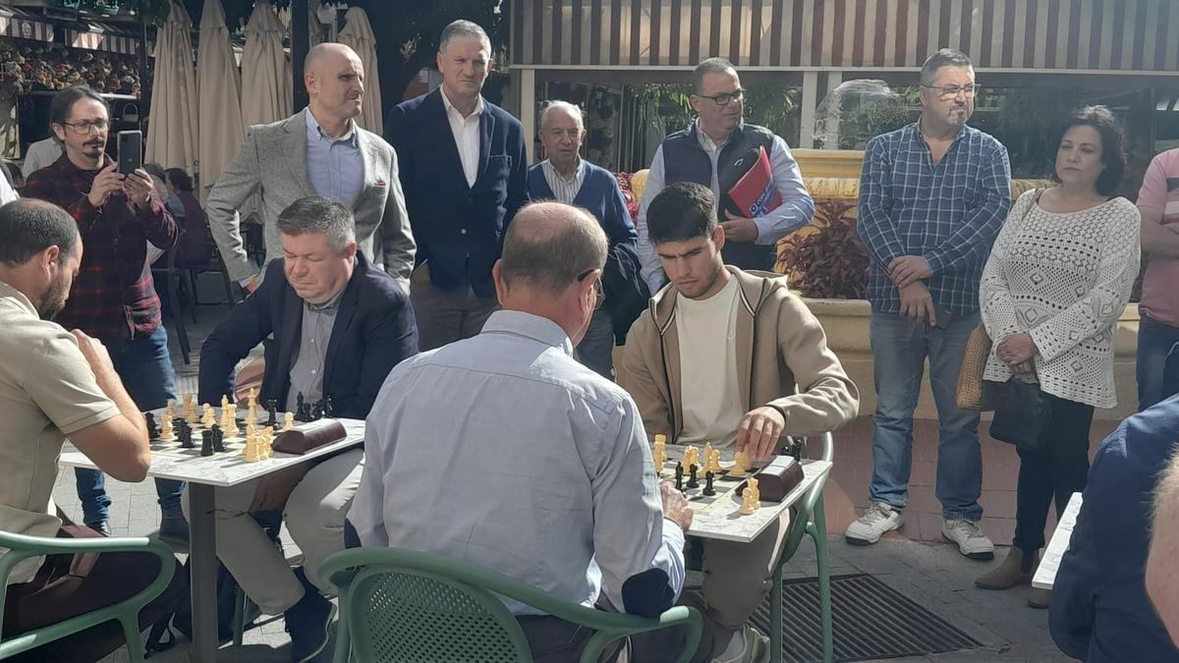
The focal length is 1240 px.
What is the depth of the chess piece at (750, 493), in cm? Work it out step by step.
Edge pixels: (753, 476), (746, 515)
Actual span: about 9.5 cm
Apparent span = sqrt((753 - 746)^2 + (515 - 476)^2) = 40 px
Depth = focal length * actual span / apparent span = 1240 * 9.5 / 40 = 294.5 cm
